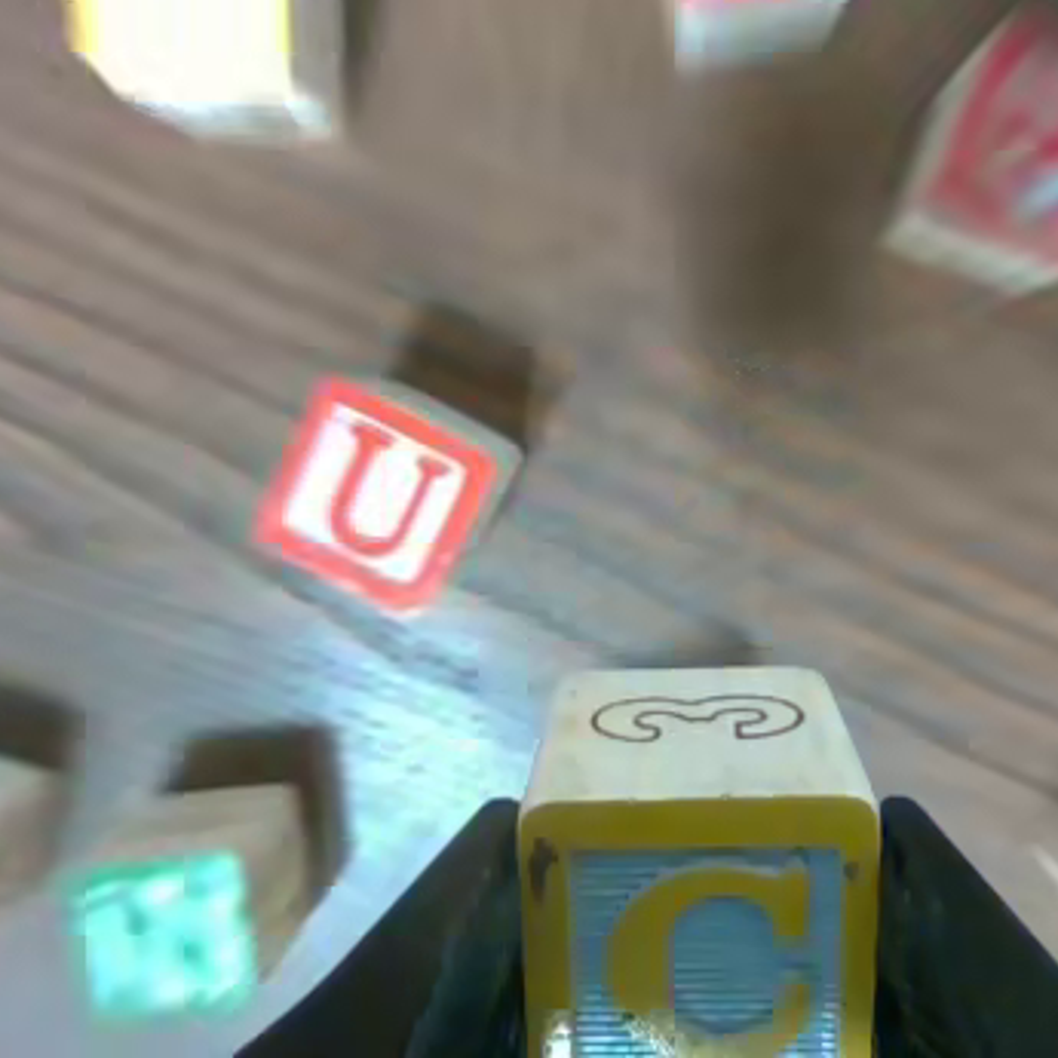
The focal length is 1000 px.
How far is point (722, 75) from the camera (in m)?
0.181
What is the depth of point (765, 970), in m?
0.080
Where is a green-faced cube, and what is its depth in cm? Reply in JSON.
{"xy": [188, 893], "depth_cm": 16.9}
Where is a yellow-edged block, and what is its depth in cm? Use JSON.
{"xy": [697, 817], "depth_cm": 7.8}
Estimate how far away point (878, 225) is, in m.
0.184
